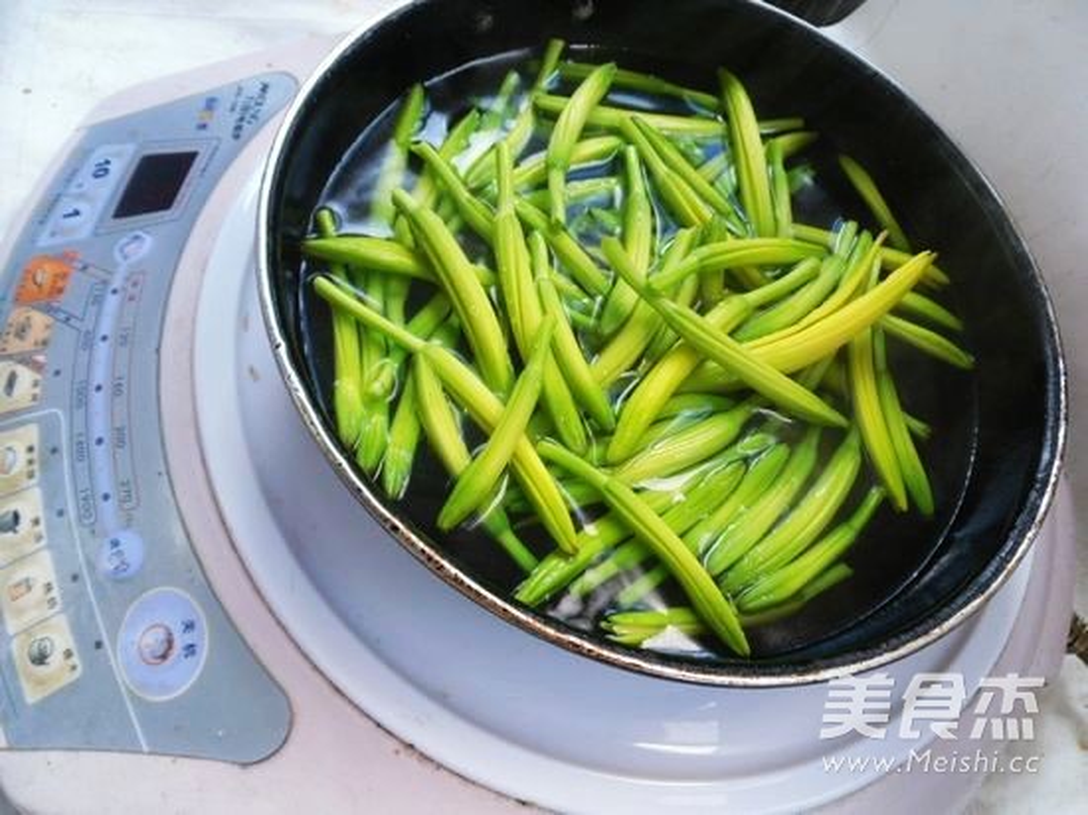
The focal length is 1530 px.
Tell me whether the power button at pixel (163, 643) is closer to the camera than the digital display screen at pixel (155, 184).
Yes.
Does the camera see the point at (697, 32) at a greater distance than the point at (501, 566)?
Yes.
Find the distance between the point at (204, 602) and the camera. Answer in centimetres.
About 47.1 centimetres.
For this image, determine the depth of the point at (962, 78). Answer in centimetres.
About 63.7 centimetres.
